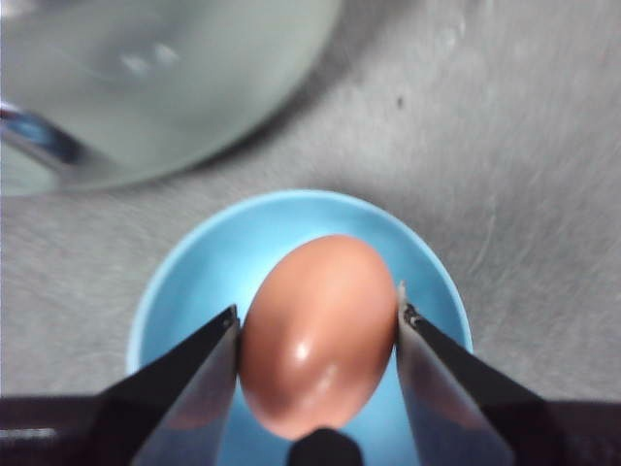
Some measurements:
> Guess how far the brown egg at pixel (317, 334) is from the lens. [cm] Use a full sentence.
The depth of the brown egg at pixel (317, 334) is 11.1 centimeters.
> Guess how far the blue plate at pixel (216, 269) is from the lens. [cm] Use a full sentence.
The depth of the blue plate at pixel (216, 269) is 18.1 centimeters.
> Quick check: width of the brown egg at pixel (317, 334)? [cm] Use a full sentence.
Measured across, the brown egg at pixel (317, 334) comes to 4.1 centimeters.
